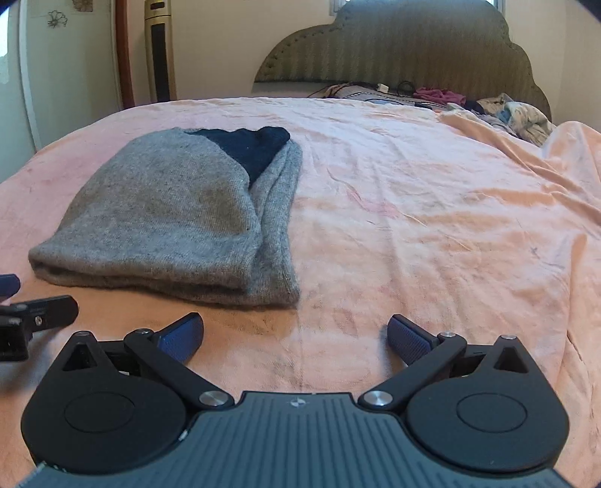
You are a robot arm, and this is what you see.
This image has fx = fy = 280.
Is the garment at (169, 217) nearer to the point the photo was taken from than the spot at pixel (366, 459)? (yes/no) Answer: no
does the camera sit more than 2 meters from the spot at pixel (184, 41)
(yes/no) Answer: no
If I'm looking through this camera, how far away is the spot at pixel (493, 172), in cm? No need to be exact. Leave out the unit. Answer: 33
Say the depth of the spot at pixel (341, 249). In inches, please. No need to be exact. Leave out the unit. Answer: 7
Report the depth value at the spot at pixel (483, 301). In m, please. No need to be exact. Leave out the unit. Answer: 0.15
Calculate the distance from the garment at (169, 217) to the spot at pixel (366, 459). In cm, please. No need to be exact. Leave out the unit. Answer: 19
